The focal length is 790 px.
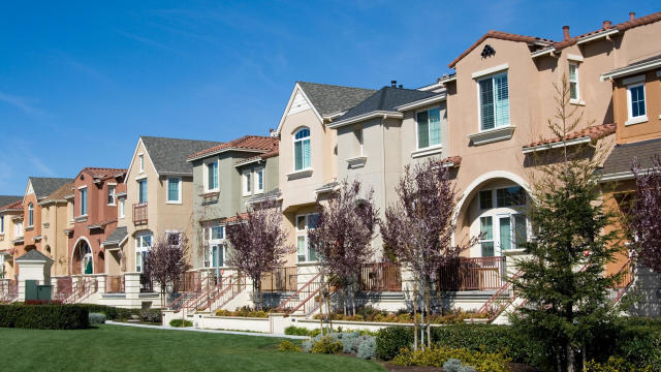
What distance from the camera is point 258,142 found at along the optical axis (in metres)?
42.5

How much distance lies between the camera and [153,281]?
4366 centimetres

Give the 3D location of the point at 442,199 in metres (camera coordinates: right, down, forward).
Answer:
(3.53, 0.44, 24.80)

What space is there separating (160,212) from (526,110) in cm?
2690

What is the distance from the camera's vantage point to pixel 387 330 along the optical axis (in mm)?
19719

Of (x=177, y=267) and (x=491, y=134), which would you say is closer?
(x=491, y=134)

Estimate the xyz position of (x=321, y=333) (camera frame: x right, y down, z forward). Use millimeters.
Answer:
(-270, 4528, 24219)

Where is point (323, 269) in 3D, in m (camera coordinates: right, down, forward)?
(-0.23, 2.89, 27.34)

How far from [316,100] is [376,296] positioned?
11069mm

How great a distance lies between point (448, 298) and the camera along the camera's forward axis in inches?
990

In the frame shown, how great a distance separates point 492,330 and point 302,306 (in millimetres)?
12860

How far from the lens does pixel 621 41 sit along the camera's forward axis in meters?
24.4

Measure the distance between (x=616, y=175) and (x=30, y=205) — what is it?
53345 millimetres

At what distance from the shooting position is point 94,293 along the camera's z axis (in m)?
46.4

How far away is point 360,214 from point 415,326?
9640mm

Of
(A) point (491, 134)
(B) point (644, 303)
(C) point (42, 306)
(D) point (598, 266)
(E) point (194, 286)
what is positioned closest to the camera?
(D) point (598, 266)

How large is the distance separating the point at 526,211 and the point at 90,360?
1158 cm

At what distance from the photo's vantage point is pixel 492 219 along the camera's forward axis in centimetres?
2673

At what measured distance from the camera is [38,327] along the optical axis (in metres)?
31.4

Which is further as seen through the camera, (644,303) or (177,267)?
(177,267)

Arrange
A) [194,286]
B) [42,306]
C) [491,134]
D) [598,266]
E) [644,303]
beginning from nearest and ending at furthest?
[598,266] < [644,303] < [491,134] < [42,306] < [194,286]

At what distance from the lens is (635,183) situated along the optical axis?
20.6 metres

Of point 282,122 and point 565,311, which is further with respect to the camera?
point 282,122
